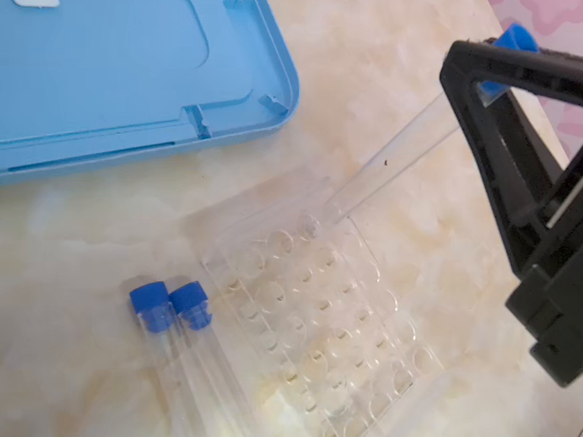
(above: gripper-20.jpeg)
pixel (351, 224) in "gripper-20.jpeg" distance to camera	29.9 cm
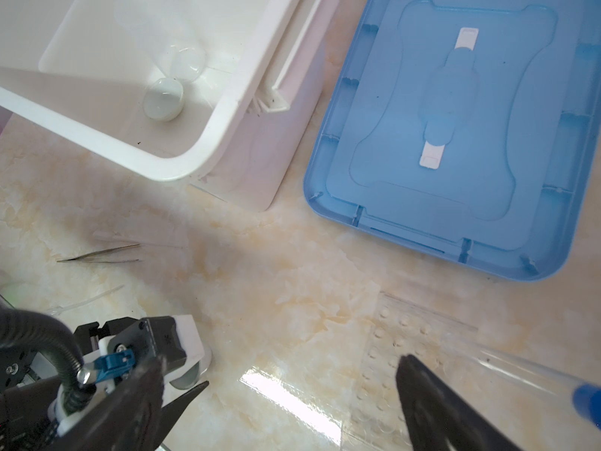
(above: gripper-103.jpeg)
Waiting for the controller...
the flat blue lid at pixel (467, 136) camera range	28.1 cm
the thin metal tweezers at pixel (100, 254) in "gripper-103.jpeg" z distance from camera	33.6 cm
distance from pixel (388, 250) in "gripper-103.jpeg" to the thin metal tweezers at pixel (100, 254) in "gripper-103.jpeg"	38.3 cm
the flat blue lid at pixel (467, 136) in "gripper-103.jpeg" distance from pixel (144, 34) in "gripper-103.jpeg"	44.4 cm
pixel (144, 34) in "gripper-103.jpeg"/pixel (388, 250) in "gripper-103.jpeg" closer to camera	Pixel (388, 250) in "gripper-103.jpeg"
